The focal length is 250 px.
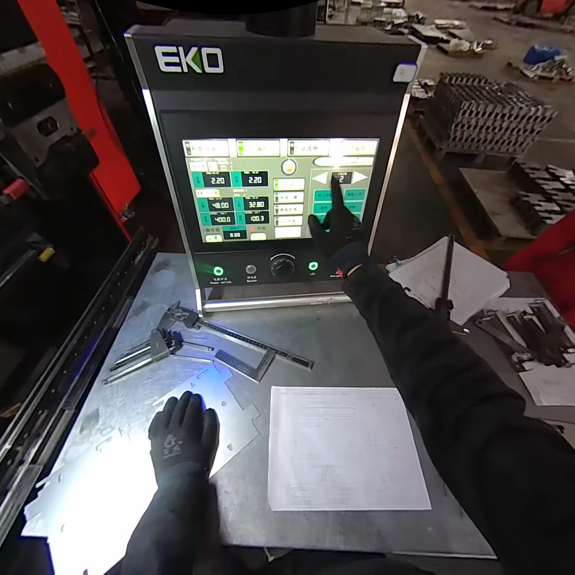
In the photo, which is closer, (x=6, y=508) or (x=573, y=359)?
(x=6, y=508)

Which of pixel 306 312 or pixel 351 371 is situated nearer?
pixel 351 371

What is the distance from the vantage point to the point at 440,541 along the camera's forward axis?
43.5 cm

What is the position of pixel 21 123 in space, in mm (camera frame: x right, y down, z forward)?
(-447, -276, 428)

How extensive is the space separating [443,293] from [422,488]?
48.7 cm

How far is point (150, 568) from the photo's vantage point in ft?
1.045

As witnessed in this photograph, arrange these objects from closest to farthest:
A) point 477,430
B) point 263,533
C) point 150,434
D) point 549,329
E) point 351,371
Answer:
1. point 477,430
2. point 263,533
3. point 150,434
4. point 351,371
5. point 549,329

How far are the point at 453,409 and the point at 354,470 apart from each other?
0.289 metres

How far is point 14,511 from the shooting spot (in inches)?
18.27

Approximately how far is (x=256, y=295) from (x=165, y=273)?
281 millimetres

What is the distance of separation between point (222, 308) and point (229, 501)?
15.97 inches

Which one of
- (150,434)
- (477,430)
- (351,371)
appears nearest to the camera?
(477,430)

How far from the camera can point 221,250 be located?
1.887 feet

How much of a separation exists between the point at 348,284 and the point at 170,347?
17.81 inches

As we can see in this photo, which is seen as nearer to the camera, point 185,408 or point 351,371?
point 185,408

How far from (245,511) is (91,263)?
1.021 metres

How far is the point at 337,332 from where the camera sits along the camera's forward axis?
661 mm

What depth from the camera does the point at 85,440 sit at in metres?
0.513

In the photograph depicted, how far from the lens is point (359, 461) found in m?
0.503

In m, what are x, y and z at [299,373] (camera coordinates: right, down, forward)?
(0.029, 0.203, 0.600)

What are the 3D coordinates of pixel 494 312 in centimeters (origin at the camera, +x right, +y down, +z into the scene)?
(58.9, 7.1, 72.7)

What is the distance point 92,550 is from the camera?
0.425 m

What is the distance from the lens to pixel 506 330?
695 millimetres
